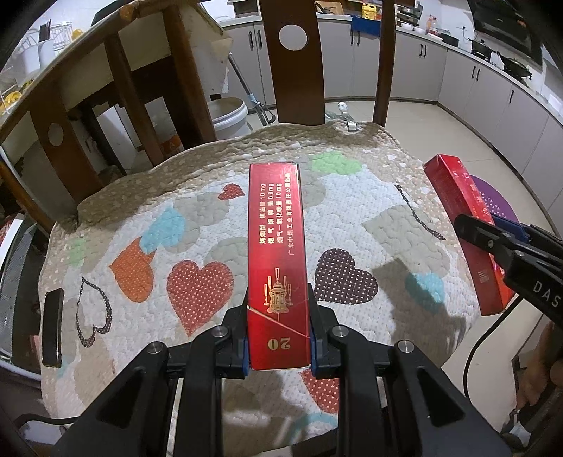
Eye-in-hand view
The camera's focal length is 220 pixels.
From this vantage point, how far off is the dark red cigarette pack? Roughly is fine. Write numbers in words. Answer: Eight centimetres
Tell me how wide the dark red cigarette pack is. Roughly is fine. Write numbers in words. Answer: Two centimetres
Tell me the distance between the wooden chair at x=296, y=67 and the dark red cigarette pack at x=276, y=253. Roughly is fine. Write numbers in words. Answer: Thirty-six centimetres
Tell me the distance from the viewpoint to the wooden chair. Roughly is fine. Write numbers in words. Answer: Twenty-nine centimetres
